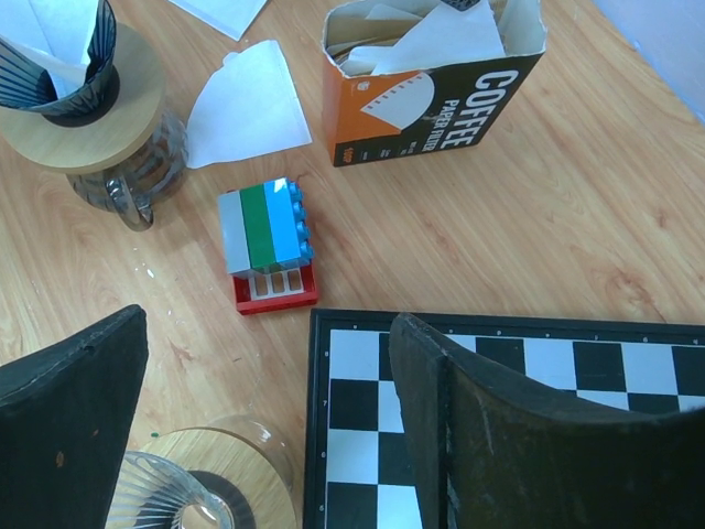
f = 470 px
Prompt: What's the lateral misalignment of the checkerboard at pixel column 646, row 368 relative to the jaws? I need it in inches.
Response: Right: 10.5 in.

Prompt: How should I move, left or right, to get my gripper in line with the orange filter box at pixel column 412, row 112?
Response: Right.

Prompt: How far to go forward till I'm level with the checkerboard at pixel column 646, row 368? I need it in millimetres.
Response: 78 mm.

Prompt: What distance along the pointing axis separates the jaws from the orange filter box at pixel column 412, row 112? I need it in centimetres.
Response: 23.0 cm.

